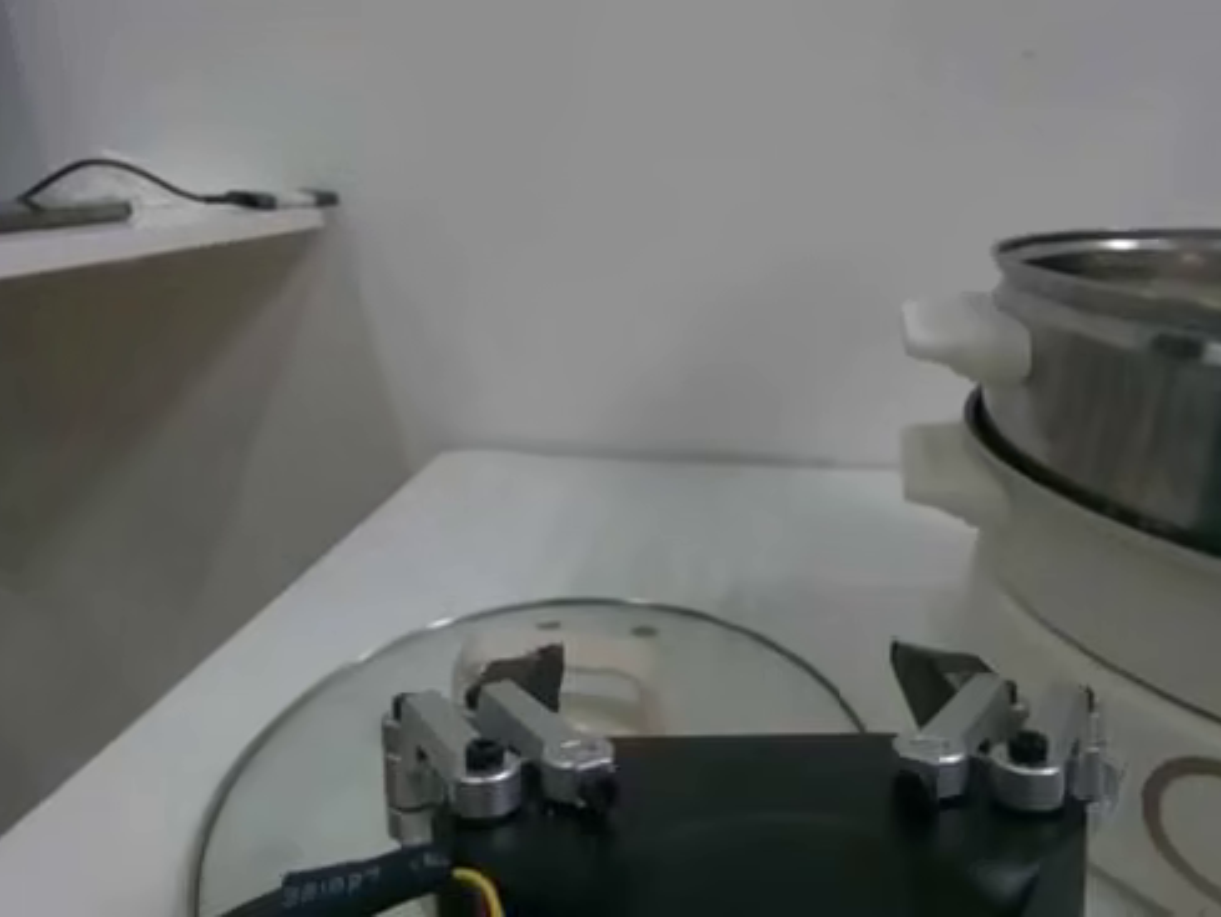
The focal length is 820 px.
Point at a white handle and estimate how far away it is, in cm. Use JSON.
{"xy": [960, 332], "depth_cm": 31.0}
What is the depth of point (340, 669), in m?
0.430
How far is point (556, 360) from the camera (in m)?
0.709
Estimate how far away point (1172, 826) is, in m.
0.272
